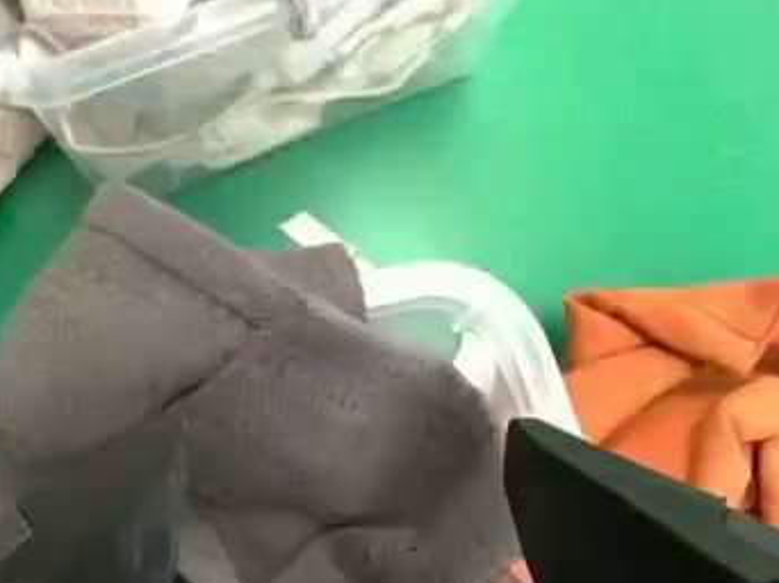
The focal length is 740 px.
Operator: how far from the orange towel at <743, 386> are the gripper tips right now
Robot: 26.4 centimetres from the fingertips.
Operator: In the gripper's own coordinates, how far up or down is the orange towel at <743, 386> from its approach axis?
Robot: It's 7.7 centimetres down.
